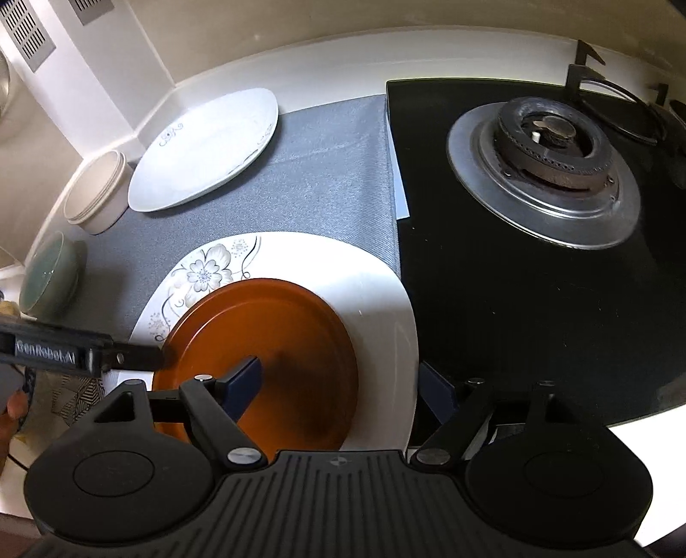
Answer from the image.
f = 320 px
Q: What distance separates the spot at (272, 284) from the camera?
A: 16.9 centimetres
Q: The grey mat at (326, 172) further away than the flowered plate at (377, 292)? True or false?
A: true
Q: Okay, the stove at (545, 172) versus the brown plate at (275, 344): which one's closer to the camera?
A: the brown plate
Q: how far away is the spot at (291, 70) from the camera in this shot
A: 39.5 centimetres
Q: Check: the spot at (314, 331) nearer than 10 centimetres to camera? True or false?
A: false
